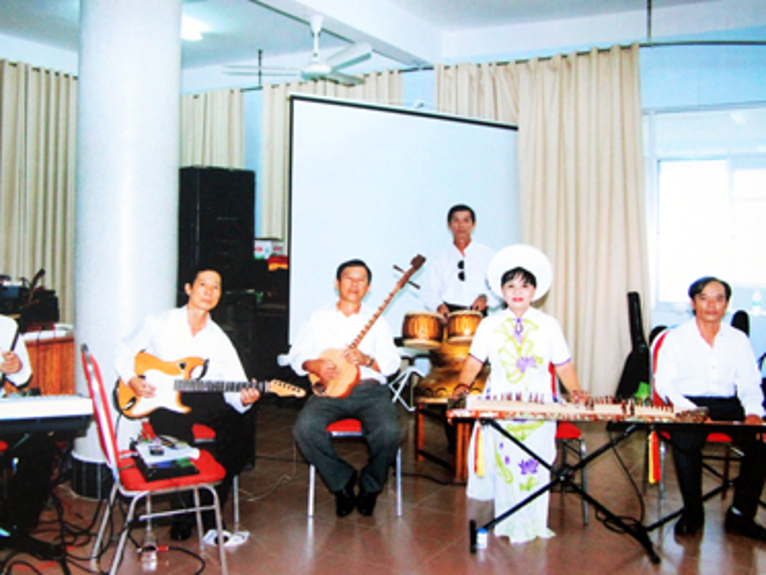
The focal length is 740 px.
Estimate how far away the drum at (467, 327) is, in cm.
426.6
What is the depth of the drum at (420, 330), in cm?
428.7
